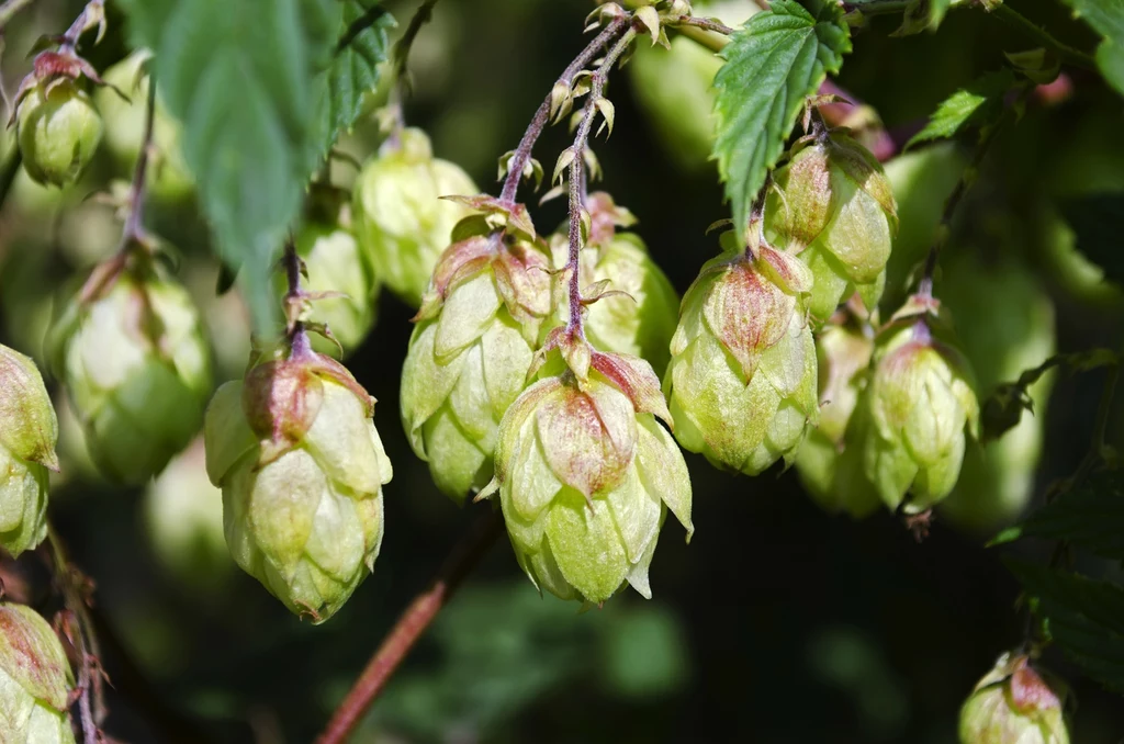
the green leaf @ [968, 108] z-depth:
23 cm.
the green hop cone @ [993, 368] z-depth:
28 cm.
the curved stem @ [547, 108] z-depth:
22 cm.
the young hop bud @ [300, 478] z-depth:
22 cm.
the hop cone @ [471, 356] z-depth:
22 cm.
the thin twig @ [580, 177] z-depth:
22 cm.
